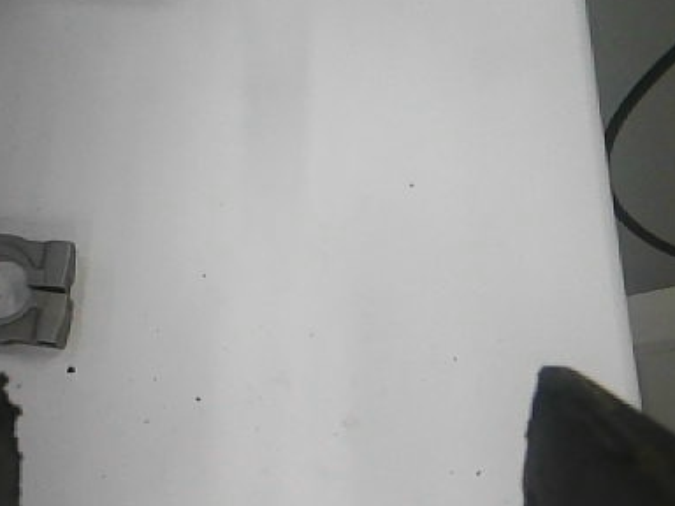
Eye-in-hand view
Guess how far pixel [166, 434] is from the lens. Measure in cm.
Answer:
Looks like 31.0 centimeters.
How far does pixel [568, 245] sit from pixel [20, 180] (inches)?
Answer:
About 8.8 inches apart.
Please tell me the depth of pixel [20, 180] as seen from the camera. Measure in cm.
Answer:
It's about 33.8 centimeters away.
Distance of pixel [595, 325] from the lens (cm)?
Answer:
Estimated at 34.7 centimeters.
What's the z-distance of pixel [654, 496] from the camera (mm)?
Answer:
About 85 millimeters from the camera.
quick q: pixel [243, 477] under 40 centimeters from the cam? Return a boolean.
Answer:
true
